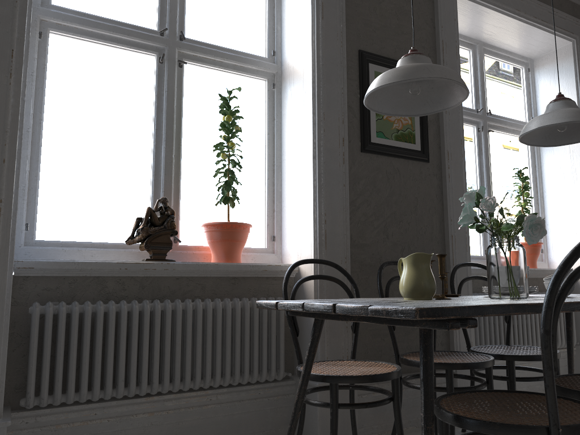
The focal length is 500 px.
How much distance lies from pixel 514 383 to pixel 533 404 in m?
1.06

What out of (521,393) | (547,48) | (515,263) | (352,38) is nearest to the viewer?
(521,393)

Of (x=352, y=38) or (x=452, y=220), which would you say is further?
(x=452, y=220)

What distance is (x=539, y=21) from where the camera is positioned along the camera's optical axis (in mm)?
3898

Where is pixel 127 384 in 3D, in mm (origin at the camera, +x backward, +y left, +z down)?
(-2251, 828, 748)

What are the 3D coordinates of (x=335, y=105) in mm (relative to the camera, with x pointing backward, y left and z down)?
(-2776, -129, -622)

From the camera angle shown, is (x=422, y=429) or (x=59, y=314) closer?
(x=422, y=429)

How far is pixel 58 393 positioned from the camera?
6.70 ft

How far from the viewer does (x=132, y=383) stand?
2194 mm

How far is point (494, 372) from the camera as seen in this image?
3.47 meters

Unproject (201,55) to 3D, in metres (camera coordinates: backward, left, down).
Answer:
(-2.84, 0.63, -0.92)

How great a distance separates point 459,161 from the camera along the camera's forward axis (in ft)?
10.6

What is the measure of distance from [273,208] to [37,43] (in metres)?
1.45

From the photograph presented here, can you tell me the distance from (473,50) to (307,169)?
2219mm

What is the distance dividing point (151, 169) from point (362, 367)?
4.89 ft

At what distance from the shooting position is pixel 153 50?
107 inches

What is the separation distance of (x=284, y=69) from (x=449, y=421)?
2.31m

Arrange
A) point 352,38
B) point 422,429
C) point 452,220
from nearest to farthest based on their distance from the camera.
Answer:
point 422,429 < point 352,38 < point 452,220

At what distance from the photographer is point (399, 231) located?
2937 mm

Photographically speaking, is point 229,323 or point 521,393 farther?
point 229,323

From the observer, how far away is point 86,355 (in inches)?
83.3

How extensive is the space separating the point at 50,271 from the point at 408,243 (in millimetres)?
1877

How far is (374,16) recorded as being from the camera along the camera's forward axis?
305 centimetres
